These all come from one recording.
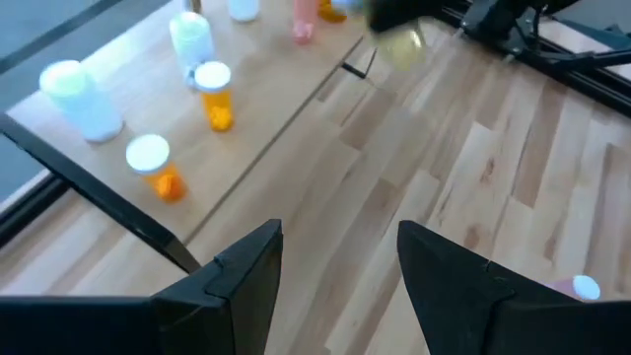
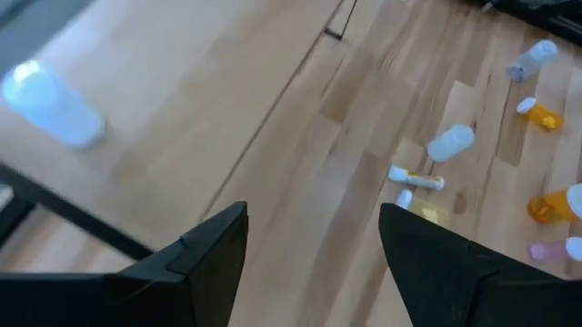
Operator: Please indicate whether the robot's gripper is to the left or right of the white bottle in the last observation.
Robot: Right.
